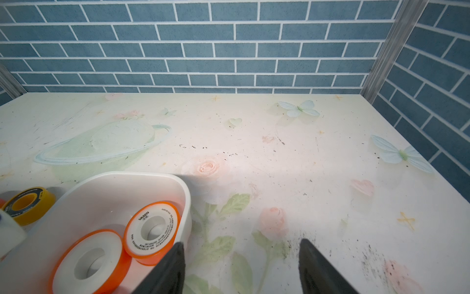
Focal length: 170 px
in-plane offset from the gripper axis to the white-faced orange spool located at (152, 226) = 12.0 cm left, 10.1 cm down
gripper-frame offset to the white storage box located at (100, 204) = 20.8 cm left, 8.9 cm down, 12.5 cm forward
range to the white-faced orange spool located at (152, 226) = 23.1 cm
